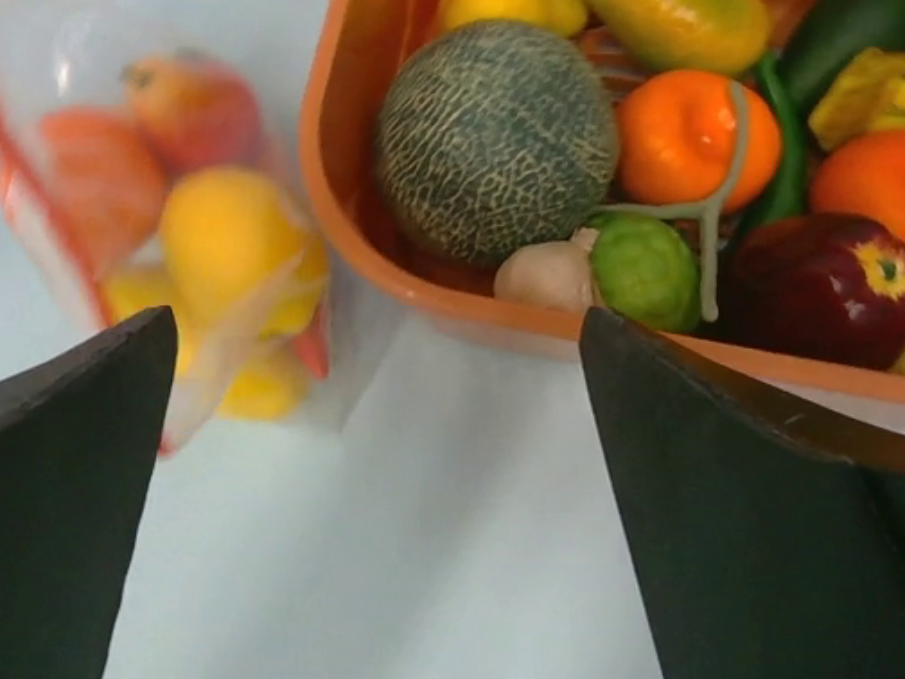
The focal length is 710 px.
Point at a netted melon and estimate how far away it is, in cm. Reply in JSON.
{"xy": [491, 141], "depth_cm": 30.5}
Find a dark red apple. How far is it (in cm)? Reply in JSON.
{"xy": [823, 288], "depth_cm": 27.7}
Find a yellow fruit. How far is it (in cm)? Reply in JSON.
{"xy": [230, 239], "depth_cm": 29.9}
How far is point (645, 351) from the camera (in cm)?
11.7
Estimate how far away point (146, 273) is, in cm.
31.6
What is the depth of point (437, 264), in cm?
35.4
